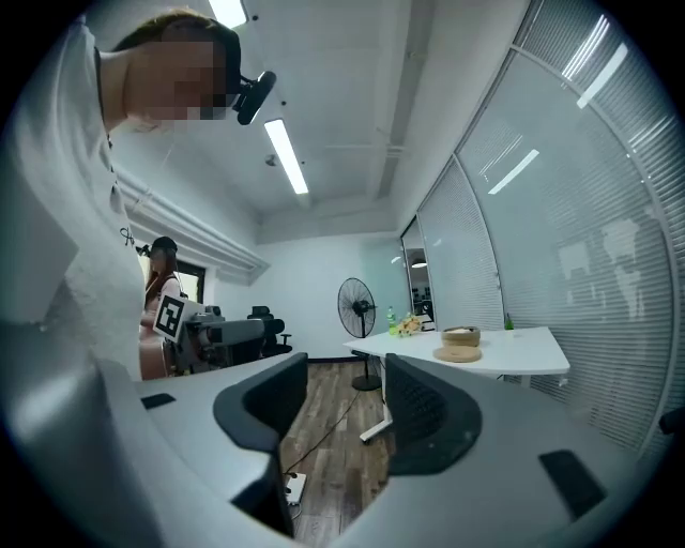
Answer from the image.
The camera is separated from the spot at pixel 458,344 by 0.7 m.
From the viewpoint of this photo, the spot at pixel 364,310 is 2.1 m away.
Out of the spot at pixel 371,380 and the spot at pixel 379,238, the one further from the camera is the spot at pixel 379,238.
The estimated depth of the spot at pixel 317,197 from the camera is 3.4 m.
